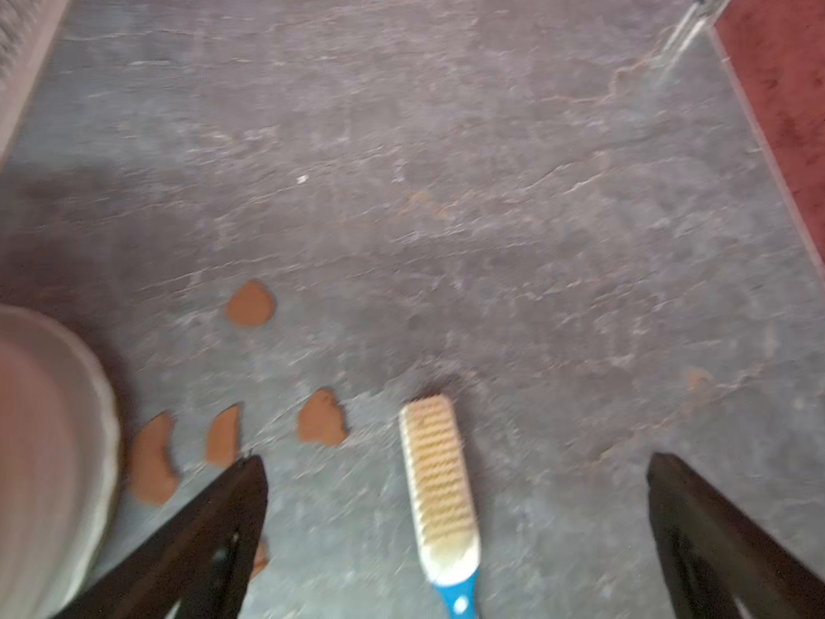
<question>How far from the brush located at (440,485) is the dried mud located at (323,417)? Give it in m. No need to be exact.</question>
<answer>Roughly 0.09 m.</answer>
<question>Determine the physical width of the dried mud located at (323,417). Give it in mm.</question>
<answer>I'd say 30 mm.</answer>
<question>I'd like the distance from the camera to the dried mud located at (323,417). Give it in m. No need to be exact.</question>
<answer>Depth: 0.27 m.</answer>
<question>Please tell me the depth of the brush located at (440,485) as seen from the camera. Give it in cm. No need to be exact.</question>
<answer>Approximately 23 cm.</answer>
